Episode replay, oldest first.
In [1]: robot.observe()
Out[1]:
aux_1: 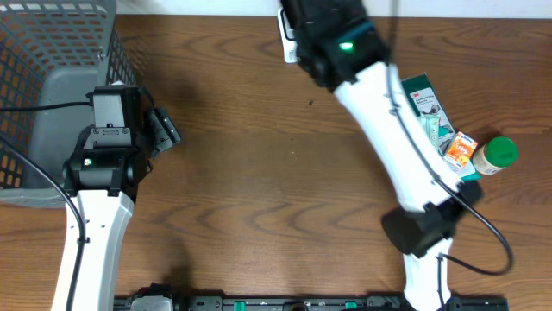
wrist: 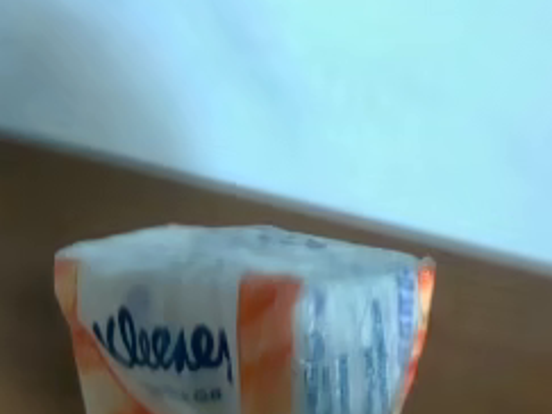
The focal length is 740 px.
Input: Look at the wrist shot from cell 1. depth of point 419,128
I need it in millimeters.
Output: ~488 millimetres
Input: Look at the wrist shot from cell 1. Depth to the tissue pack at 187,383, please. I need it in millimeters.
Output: ~90 millimetres
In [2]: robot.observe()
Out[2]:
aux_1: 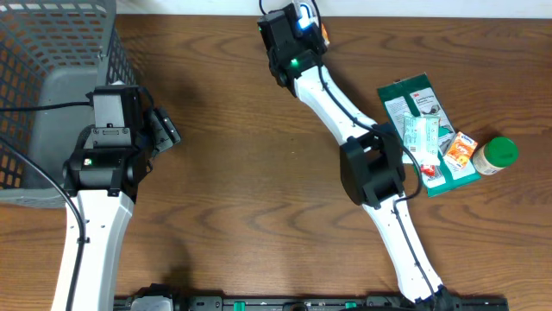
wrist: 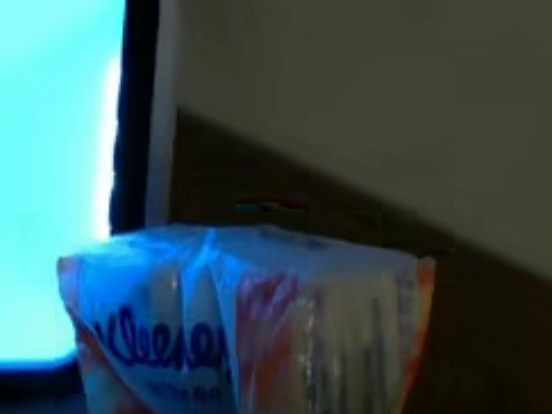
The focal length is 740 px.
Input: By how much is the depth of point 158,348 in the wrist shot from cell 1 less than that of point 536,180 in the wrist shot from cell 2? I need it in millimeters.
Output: 199 millimetres
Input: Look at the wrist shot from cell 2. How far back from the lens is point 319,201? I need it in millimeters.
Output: ~285 millimetres
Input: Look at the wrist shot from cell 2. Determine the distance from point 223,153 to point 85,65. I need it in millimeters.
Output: ~137 millimetres
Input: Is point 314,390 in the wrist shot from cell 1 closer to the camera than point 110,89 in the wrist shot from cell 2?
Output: Yes
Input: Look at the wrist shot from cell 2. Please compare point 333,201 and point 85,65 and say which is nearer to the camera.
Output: Point 85,65
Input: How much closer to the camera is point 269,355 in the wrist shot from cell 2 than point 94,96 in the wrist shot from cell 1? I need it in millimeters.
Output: 368 millimetres
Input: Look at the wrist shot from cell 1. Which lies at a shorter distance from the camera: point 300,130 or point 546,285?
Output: Point 300,130
